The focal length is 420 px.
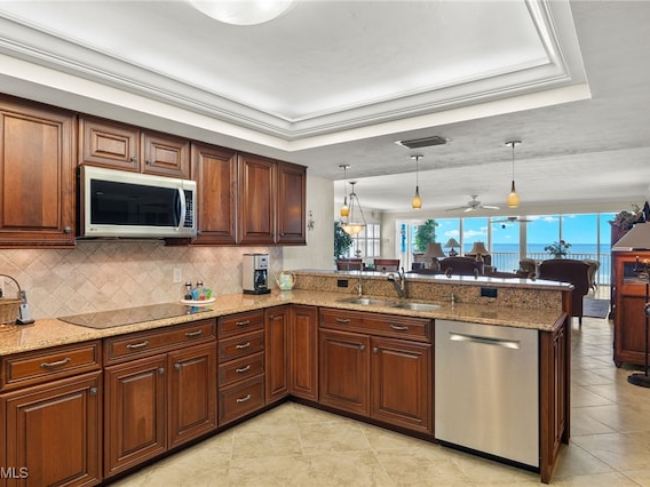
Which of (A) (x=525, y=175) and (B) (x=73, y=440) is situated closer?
(B) (x=73, y=440)

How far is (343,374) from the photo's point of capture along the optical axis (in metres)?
3.27

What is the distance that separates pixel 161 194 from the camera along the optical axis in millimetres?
2894

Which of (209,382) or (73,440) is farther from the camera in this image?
(209,382)

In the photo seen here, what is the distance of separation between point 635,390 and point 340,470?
10.0ft

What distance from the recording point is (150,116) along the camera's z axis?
265 cm

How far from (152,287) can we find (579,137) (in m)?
3.53

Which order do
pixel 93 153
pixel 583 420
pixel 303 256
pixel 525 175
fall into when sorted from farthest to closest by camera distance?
1. pixel 525 175
2. pixel 303 256
3. pixel 583 420
4. pixel 93 153

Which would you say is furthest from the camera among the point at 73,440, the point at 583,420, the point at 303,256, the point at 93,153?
the point at 303,256

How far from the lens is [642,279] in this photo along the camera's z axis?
14.9ft

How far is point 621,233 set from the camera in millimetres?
5587

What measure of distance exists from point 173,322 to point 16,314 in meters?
0.86

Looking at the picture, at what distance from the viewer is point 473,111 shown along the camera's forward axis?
2.80 m

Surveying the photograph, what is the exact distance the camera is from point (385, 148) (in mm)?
3602

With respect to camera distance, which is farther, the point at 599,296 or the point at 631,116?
the point at 599,296

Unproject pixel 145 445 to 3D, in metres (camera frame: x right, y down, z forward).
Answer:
(-1.08, 1.21, 2.51)

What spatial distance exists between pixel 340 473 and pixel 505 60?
8.70ft

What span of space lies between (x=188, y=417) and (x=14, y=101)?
2.13 meters

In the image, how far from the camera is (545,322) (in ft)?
8.16

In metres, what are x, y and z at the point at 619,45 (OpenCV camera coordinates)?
(1.28, -0.86, 1.86)

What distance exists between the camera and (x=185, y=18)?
2.07 meters

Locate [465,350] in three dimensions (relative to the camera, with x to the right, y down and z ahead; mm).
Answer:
(883, 675, 2680)

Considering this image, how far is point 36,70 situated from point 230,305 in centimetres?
190
